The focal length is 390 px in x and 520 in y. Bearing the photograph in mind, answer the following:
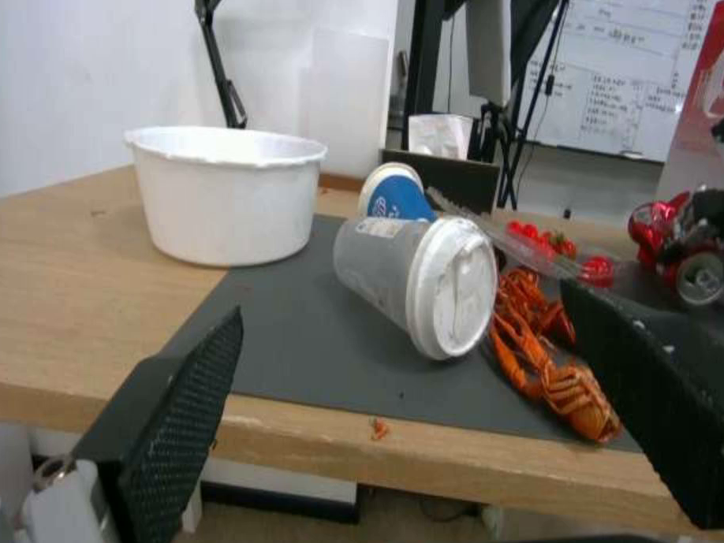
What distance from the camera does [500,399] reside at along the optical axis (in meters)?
0.28

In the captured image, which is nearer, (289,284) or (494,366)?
(494,366)

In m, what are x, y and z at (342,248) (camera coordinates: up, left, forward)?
(0.017, 0.019, 0.375)

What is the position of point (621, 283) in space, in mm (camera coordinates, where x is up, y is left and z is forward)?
(-12, -353, 512)

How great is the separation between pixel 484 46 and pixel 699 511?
59.88 inches

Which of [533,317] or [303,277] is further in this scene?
[303,277]

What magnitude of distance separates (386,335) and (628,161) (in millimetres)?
2897

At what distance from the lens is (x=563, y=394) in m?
0.25

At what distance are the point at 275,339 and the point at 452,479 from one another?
0.528ft

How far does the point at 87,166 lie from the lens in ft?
2.92

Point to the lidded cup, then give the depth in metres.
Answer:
(419, 276), 0.276 metres

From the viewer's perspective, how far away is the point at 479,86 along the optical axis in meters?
1.52

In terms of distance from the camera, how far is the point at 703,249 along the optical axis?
0.46 m

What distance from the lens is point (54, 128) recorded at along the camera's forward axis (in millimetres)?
873

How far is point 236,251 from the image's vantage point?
0.41m

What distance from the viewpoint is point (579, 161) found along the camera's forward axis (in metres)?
2.71

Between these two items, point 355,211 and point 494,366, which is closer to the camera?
point 494,366

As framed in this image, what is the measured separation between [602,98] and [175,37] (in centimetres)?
255.3
